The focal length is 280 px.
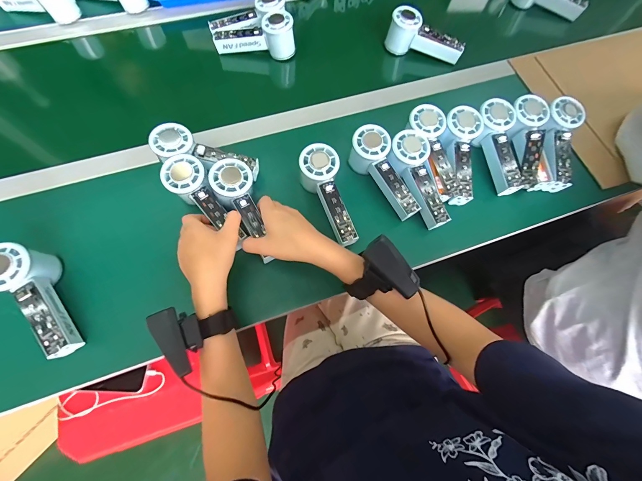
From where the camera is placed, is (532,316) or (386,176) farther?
(532,316)

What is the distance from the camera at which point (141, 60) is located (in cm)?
91.6

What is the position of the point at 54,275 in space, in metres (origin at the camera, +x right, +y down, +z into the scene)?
(-0.359, 0.047, 0.372)

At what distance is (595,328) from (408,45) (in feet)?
2.028

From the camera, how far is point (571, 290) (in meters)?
0.514

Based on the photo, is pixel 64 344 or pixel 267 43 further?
pixel 267 43

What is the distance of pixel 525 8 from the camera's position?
625 mm

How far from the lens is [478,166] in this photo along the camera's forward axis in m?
0.478

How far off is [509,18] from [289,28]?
0.551m

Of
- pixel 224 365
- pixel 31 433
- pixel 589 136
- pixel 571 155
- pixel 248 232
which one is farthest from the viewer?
pixel 31 433

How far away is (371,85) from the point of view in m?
0.855

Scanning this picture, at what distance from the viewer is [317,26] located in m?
0.820

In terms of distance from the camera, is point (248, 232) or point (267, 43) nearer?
point (248, 232)

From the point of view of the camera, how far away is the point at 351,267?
0.326m

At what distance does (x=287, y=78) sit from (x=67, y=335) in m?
0.567

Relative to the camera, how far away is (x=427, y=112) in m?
0.431

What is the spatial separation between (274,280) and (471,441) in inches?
10.97

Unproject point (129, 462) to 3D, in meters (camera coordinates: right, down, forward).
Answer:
(-0.631, 0.730, 0.907)

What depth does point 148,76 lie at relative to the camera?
3.148ft

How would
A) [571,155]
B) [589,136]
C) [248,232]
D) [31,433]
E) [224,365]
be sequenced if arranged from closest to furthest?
[224,365], [248,232], [571,155], [589,136], [31,433]

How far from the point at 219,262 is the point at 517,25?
0.869 metres

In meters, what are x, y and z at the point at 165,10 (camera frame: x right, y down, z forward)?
(-0.321, -0.476, 0.571)

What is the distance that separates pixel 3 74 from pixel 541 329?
1313mm
